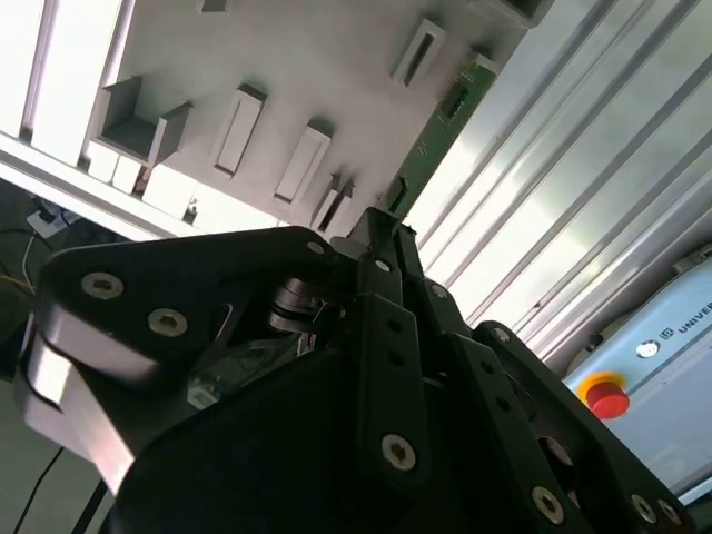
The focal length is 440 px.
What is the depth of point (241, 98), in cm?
26.7
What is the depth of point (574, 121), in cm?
28.9
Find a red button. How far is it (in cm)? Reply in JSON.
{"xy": [606, 399], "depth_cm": 33.8}
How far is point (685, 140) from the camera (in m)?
0.293
